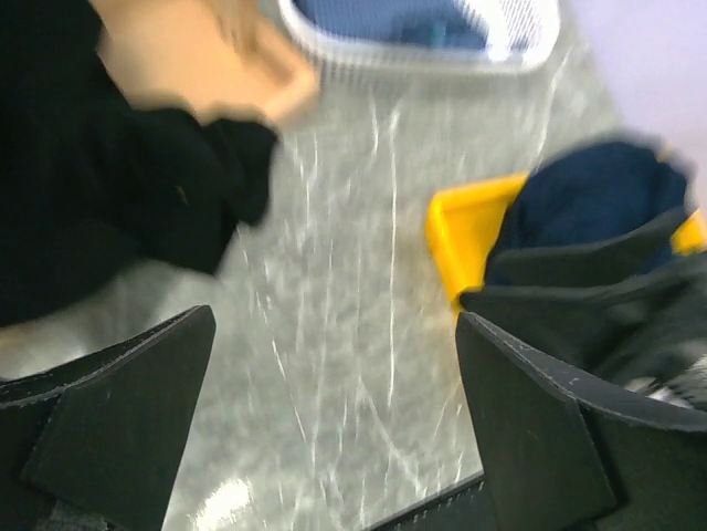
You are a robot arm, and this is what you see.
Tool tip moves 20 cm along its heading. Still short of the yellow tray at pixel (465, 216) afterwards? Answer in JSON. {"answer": true}
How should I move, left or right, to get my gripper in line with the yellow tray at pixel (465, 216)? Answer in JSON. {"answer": "right"}
